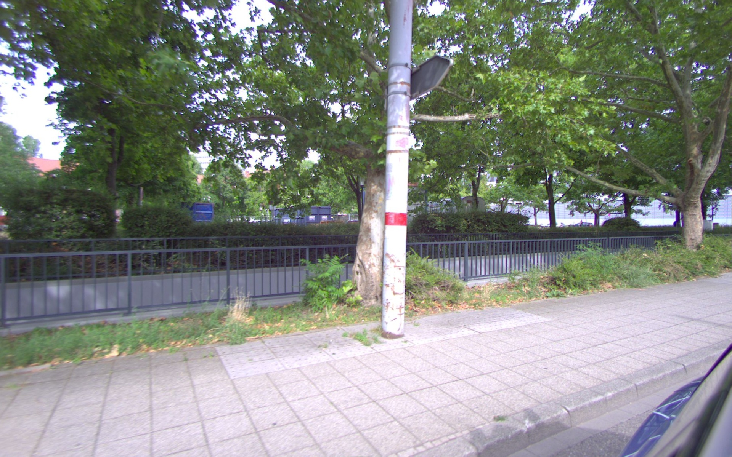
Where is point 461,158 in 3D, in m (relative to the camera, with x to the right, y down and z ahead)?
(3.93, -2.45, 14.73)

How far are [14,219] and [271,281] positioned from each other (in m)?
6.34

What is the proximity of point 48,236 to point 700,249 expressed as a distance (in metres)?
17.7

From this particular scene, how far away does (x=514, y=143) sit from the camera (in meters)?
13.3

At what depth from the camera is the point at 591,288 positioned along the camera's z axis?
24.9ft

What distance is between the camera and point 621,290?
7596 millimetres

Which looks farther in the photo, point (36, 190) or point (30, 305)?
point (36, 190)

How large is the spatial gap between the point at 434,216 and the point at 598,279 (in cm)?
715

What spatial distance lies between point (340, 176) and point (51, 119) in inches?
804

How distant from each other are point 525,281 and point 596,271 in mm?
1526

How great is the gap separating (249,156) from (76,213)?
464 centimetres

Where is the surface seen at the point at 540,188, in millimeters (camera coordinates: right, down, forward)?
(17193, -3308, 36335)

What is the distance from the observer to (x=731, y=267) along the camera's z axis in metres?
11.1

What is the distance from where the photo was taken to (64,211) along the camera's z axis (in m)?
9.53

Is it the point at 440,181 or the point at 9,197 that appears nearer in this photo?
the point at 9,197

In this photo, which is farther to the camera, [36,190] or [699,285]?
[36,190]

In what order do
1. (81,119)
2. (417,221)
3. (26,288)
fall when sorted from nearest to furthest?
1. (26,288)
2. (81,119)
3. (417,221)

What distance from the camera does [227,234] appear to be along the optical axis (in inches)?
441

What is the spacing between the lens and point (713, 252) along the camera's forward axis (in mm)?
10734

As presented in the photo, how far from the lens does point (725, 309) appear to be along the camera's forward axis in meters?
6.22

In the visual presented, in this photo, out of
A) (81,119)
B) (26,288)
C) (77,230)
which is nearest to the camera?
(26,288)

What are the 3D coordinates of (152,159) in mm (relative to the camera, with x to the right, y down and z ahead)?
(-8498, -2537, 15391)

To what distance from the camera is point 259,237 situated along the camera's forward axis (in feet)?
37.2
